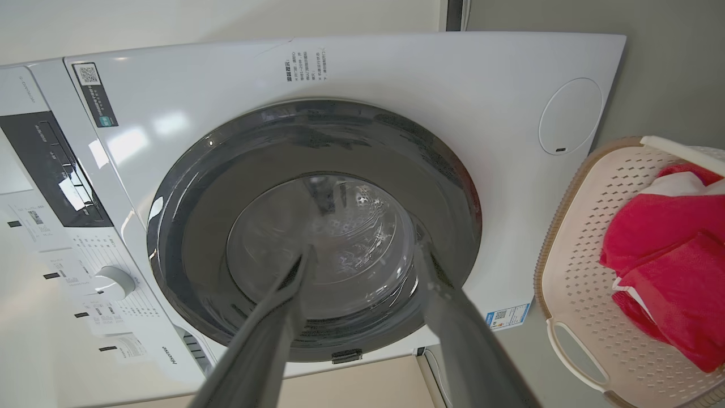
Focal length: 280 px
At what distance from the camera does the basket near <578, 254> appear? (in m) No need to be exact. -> 0.34 m
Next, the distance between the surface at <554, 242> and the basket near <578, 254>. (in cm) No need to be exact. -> 5 cm
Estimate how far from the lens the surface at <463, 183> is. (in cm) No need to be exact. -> 33 cm
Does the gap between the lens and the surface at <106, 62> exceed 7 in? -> yep
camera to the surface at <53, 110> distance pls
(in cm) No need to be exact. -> 26 cm
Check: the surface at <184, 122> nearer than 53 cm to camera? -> yep
